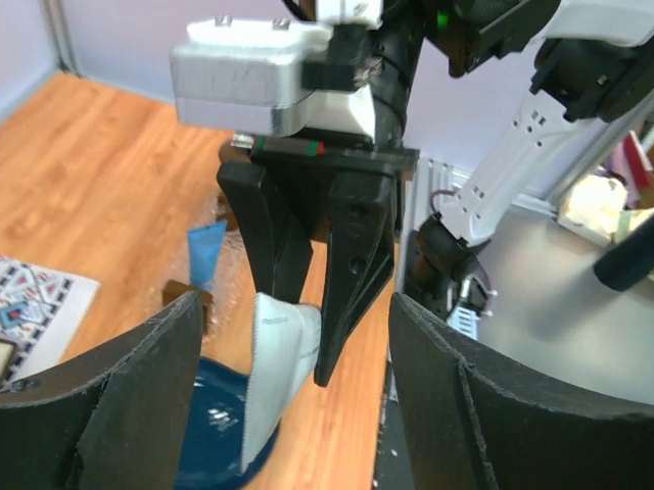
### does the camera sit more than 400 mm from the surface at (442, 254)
Yes

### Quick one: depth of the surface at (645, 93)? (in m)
Around 0.420 m

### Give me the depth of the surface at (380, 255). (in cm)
Around 23.0 cm

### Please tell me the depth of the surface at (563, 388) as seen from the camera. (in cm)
Around 7.7 cm

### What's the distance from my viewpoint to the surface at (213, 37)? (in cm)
Around 12.6 cm

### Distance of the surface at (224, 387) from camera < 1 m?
Yes

